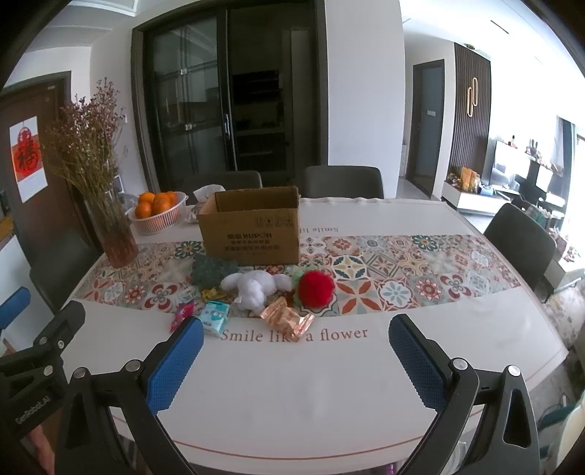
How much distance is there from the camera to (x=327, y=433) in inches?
9.62

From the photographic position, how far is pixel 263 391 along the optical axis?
0.996 feet

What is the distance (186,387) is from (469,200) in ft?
9.753

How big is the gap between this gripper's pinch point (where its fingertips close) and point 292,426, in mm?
252

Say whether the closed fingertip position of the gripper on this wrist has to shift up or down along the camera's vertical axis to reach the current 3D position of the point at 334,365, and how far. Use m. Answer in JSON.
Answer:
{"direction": "down", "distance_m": 0.153}

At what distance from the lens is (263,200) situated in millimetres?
599

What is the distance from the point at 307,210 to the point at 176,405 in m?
0.708

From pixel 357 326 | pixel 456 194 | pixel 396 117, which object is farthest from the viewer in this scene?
pixel 456 194

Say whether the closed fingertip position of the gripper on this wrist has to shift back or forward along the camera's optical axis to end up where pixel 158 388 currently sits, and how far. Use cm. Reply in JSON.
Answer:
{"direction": "back", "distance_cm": 7.0}

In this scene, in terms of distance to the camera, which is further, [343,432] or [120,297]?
[120,297]

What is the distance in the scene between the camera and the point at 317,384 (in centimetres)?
31.2

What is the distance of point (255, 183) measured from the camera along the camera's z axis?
0.886 m

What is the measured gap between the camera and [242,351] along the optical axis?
364 millimetres

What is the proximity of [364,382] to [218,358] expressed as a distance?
250 mm

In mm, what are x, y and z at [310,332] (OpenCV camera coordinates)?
(28, 148, 396)

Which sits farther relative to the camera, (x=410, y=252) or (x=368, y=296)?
(x=410, y=252)

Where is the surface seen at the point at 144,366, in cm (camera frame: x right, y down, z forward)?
(-5.7, 4.3, 6.3)

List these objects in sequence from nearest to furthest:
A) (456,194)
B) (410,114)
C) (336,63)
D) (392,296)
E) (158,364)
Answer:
(158,364) → (392,296) → (336,63) → (456,194) → (410,114)

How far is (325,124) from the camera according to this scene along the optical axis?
1408mm

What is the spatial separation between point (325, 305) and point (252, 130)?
1685 millimetres

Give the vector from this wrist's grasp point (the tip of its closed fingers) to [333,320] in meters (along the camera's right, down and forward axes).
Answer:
(0.071, 0.096, 0.286)

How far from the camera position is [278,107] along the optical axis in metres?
1.534

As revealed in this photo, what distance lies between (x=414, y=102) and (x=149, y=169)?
383.7cm

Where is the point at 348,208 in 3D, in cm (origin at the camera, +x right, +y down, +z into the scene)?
(19.7, -16.2, 81.0)

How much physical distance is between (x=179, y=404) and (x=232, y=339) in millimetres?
161

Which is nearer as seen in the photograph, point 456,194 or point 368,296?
point 368,296

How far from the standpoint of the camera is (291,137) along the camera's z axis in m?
1.688
